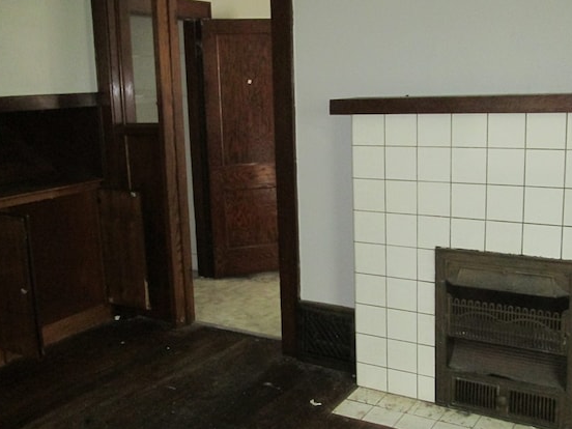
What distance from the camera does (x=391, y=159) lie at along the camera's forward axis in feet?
8.93

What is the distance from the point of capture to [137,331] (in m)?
3.76

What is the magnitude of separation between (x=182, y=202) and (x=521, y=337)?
1958 millimetres

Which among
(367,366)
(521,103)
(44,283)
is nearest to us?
(521,103)

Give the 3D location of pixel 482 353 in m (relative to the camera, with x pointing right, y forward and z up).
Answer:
(0.79, 2.71, -0.56)

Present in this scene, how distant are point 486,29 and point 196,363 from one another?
79.3 inches

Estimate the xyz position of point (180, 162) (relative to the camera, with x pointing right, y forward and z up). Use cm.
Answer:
(-58, 370, 29)

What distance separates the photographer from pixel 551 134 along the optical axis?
237 cm

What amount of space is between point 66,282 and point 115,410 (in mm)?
1086

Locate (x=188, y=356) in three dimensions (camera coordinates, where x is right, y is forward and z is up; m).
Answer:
(-0.49, 3.38, -0.72)

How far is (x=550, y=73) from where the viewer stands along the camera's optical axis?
2473 mm

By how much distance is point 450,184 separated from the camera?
103 inches

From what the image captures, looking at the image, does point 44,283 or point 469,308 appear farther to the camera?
point 44,283

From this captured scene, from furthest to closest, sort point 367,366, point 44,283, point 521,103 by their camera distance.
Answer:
point 44,283 → point 367,366 → point 521,103

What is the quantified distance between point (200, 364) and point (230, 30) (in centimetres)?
221

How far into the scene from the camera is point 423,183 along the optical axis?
267cm

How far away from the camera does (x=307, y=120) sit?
3067 millimetres

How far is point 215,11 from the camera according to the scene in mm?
4669

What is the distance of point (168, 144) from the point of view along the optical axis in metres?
3.62

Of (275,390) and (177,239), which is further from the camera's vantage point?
(177,239)

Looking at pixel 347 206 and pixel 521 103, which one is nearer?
pixel 521 103

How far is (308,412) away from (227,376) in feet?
1.72

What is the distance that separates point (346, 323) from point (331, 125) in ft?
2.99
